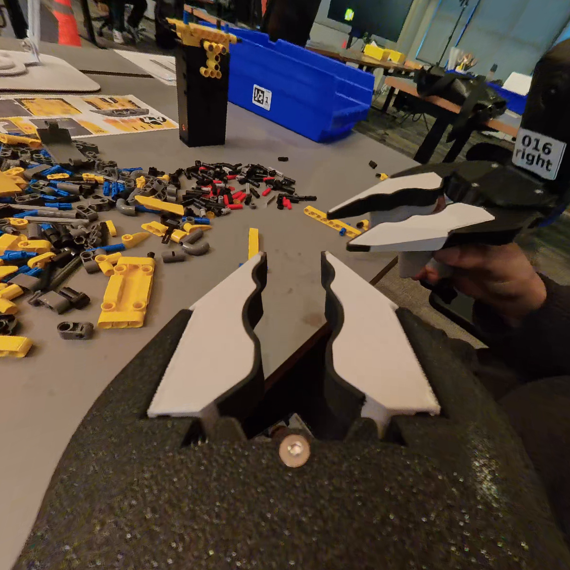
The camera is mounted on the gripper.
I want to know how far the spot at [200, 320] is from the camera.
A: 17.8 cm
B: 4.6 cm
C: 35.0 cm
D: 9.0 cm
D
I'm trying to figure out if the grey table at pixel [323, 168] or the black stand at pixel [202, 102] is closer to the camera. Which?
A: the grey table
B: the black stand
B
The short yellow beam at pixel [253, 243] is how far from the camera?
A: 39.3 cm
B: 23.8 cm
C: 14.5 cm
B
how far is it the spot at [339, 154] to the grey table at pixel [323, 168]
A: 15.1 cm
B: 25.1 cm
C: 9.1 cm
C
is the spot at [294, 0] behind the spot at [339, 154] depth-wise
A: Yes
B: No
A
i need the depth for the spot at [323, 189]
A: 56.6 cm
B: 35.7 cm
B
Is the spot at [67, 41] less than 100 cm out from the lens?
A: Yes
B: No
B
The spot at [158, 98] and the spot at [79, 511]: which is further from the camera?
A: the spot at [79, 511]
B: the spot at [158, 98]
B
